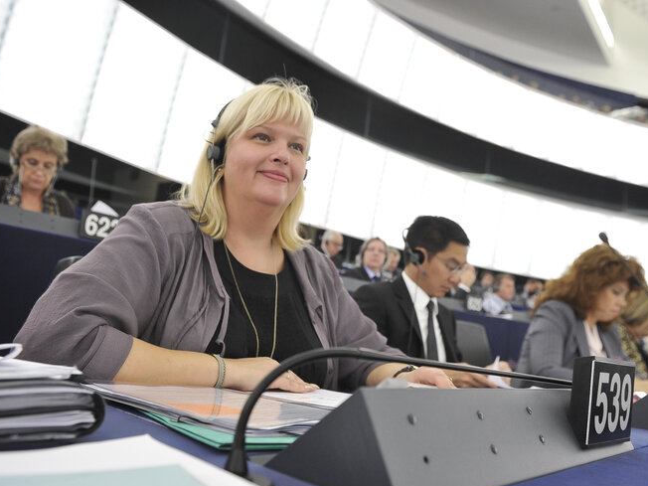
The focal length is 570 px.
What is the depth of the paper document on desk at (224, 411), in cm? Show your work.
Opposite edges: (90, 384), (309, 427)
Real span ≈ 26.2 cm
Span in the image = √((309 - 90)² + (427 - 384)²) = 223 px
Depth = focal length · real span / span in the image = 570 · 26.2 / 223 = 67.0 cm
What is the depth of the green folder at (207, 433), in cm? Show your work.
Opposite edges: (140, 411), (297, 437)
Real span ≈ 15.2 cm
Span in the image = √((297 - 140)² + (437 - 411)²) = 159 px
Depth = focal length · real span / span in the image = 570 · 15.2 / 159 = 54.5 cm
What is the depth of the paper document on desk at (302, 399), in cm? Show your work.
Opposite edges: (268, 391), (342, 403)
Real span ≈ 11.3 cm
Span in the image = √((342 - 268)² + (403 - 391)²) = 75 px
Depth = focal length · real span / span in the image = 570 · 11.3 / 75 = 85.9 cm
